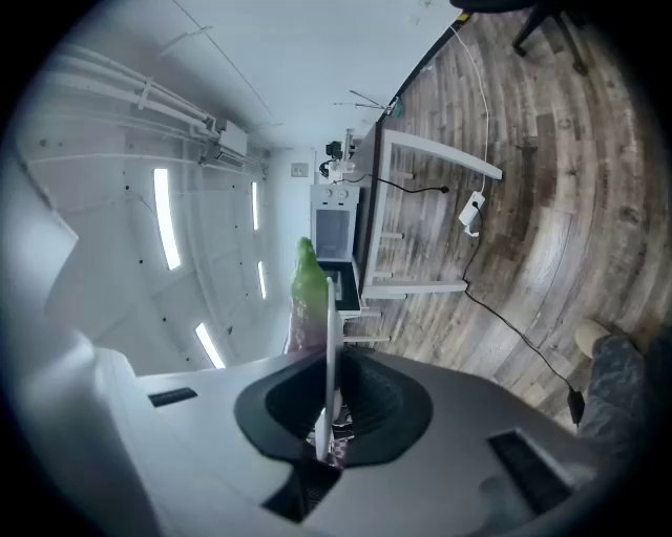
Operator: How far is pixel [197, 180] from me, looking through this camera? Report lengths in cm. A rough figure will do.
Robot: 210 cm
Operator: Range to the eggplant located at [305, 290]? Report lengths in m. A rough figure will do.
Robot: 0.11 m
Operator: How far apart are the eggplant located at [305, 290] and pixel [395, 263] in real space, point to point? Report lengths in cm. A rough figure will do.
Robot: 212 cm
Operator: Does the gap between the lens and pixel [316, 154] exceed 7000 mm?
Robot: no
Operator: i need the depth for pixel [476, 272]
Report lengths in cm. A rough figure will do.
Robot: 82 cm
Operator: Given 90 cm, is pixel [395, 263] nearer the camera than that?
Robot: no
